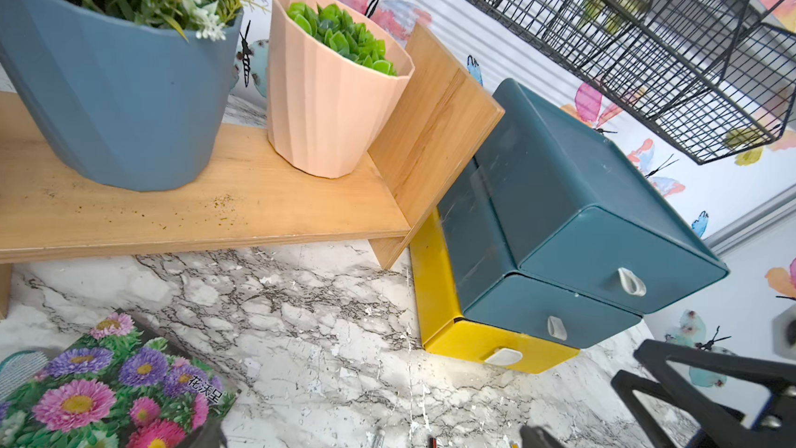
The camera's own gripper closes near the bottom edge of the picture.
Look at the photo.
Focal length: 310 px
### What's the approach distance from the fingertips to the seed packet near [76, 414]?
74 mm

### Align with the seed packet near [76, 414]: left or right?
Left

